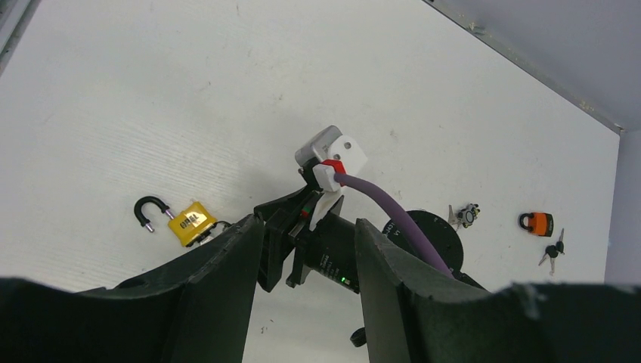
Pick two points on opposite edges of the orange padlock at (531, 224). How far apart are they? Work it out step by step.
Actual size ≈ 6.6 cm
Opposite edges: (519, 224), (552, 224)
Size in pixels = 552 - 519 = 33 px
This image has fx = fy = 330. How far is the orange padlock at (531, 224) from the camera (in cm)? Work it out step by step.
Depth = focal length · actual size / size in pixels = 330 · 6.6 / 33 = 66.0 cm
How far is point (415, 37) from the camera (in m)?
0.569
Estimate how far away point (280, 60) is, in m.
0.469
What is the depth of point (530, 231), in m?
0.642
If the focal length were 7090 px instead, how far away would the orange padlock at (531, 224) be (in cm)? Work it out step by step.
Depth = focal length · actual size / size in pixels = 7090 · 6.6 / 33 = 1418.0 cm
